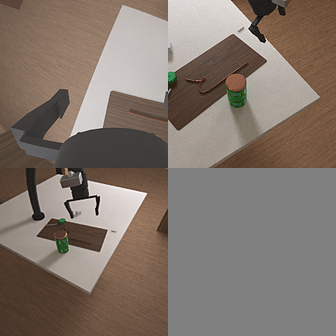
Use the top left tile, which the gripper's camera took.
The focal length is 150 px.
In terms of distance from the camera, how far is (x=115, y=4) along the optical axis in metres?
1.10

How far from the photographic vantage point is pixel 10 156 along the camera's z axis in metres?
1.54

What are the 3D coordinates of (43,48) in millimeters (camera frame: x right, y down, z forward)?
(-434, -356, 1485)

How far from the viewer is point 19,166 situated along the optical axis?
58.03 inches

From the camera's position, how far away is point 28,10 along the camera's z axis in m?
1.54

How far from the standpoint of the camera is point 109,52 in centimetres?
40.0

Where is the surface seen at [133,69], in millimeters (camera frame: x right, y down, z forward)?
(130, -39, 378)

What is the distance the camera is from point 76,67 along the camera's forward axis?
1340 millimetres

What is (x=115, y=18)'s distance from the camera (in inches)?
44.29

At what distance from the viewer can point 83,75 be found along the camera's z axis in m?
1.32

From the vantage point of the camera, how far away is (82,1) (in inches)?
48.42
